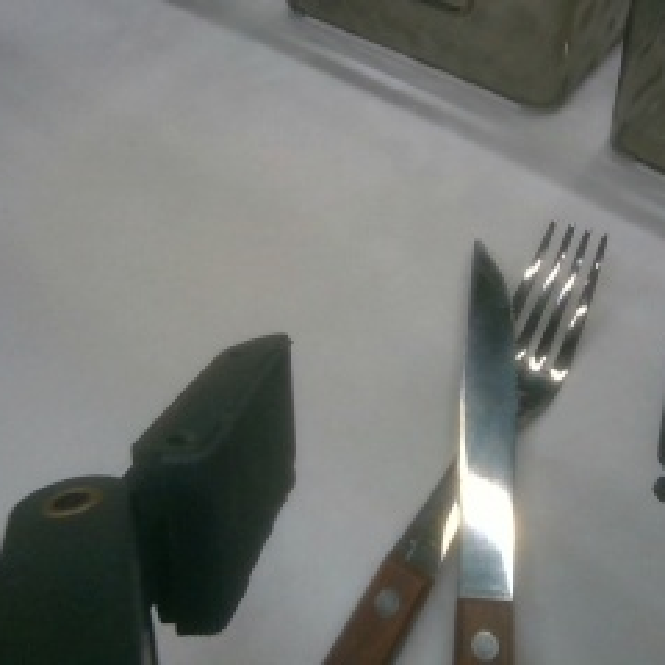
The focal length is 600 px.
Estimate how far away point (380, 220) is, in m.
0.21
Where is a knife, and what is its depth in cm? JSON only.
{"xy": [489, 417], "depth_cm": 16.3}
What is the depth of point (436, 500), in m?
0.16
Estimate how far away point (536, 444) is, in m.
0.16
